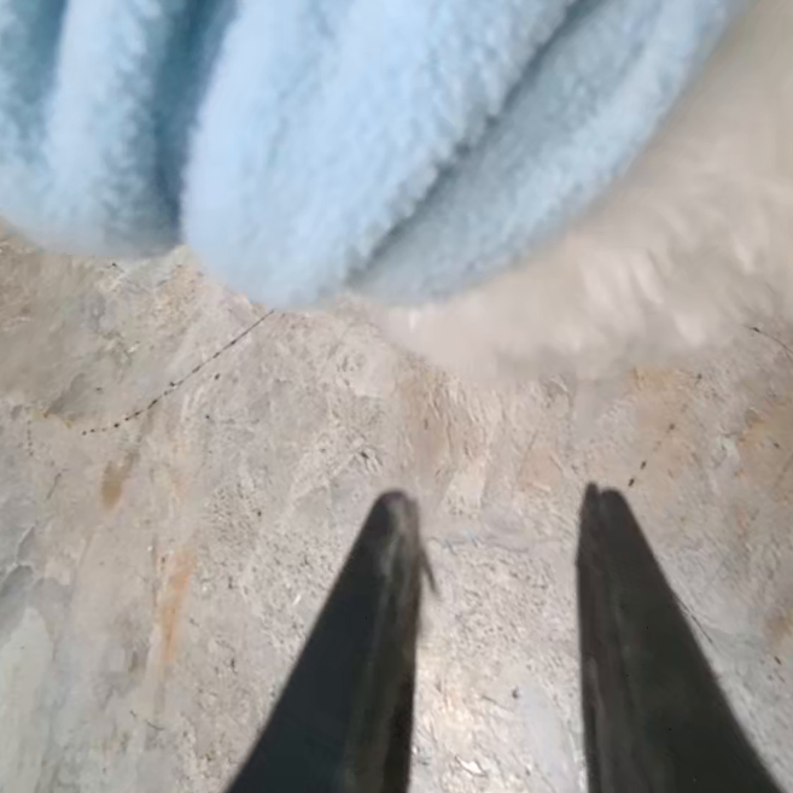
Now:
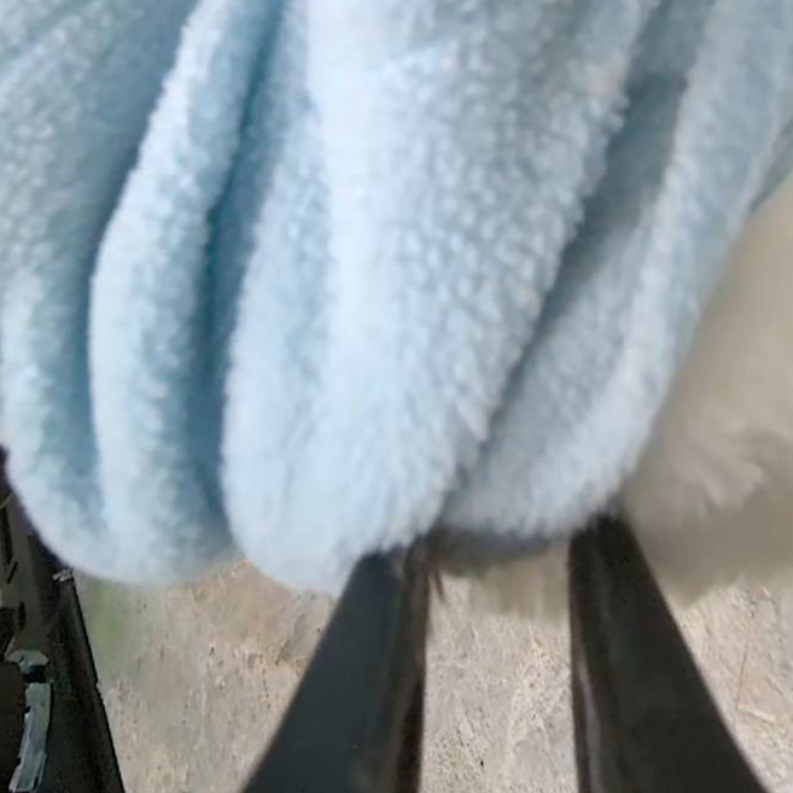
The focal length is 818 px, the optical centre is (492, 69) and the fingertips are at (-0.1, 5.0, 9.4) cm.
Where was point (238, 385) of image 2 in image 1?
[238, 38]
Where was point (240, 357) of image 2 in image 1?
[248, 8]
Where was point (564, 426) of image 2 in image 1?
[564, 127]
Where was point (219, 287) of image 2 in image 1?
out of view
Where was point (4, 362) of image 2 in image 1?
out of view
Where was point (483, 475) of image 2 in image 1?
[478, 162]
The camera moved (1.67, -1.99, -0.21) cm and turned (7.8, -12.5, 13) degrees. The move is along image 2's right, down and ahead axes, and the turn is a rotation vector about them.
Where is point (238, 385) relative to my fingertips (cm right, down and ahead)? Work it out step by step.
Same point in image 1: (238, 38)
Lens distortion: small, but non-square pixels can throw off triangulation
Estimated depth ≈ 8.0 cm
Right of the camera ≈ -2.5 cm
Down from the camera ≈ 2.9 cm
Offset = (right, down, depth) − fingertips = (-2.5, 2.9, 8.0) − (-0.1, 5.0, 9.4) = (-2.4, -2.1, -1.4) cm
If I closed now, would that point be between the fingertips? no
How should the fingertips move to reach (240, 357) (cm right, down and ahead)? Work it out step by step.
Same point in image 1: (248, 8)
Lens distortion: small, but non-square pixels can throw off triangulation
Estimated depth ≈ 8.0 cm
Right of the camera = (x − centre x) × depth ÷ focal length = (240 − 492) × 8.0 ÷ 818 = -2.5 cm
Down from the camera = (y − centre y) × depth ÷ focal length = (357 − 69) × 8.0 ÷ 818 = 2.8 cm
Offset = (right, down, depth) − fingertips = (-2.5, 2.8, 8.0) − (-0.1, 5.0, 9.4) = (-2.4, -2.2, -1.4) cm
If I closed now, would that point be between the fingertips? no
